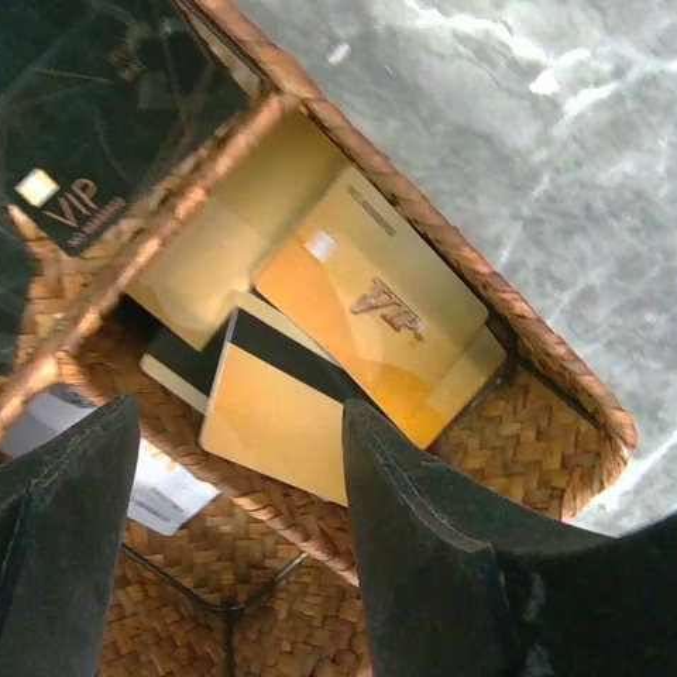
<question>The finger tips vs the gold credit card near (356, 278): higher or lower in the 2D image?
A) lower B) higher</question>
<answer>A</answer>
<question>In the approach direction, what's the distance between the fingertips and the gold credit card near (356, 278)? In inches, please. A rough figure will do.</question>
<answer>3 inches</answer>
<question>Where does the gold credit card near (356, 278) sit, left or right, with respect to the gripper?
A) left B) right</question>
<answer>B</answer>
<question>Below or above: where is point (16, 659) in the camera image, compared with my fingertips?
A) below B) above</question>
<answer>A</answer>
